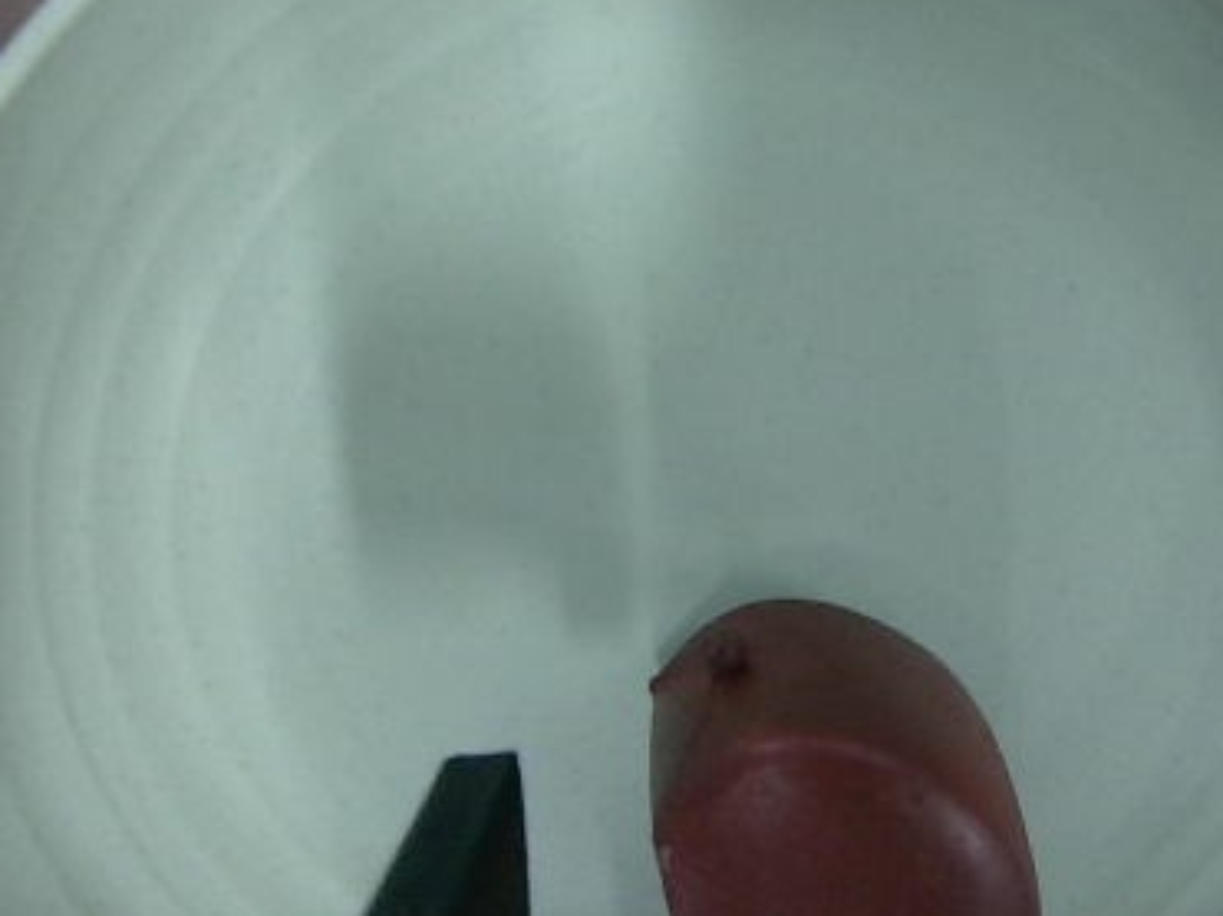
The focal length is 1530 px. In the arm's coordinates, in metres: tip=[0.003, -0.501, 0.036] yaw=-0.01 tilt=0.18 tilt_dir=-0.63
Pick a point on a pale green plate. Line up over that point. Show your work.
Pale green plate: pixel (753, 120)
Spot straight below the gripper: (939, 785)
Error right in the picture ~ -0.014 m
Error up in the picture ~ 0.068 m
Picture right, in the arm's axes = (cos(yaw), sin(yaw)) = (cos(-0.01), sin(-0.01)) = (1.000, -0.010)
Picture up, in the arm's axes = (-sin(yaw), cos(yaw)) = (0.010, 1.000)
Move = error right * picture right + error up * picture up = -0.014 * (1.000, -0.010) + 0.068 * (0.010, 1.000) = (-0.013, 0.068) m
New position = tip + move = (0.003, -0.501) + (-0.013, 0.068) = (-0.010, -0.433) m
Distance to move = sqrt((-0.013)**2 + 0.068**2) = 0.069 m
Lined up before the move (within 0.02 m)? 0.069 >= 0.02, so no
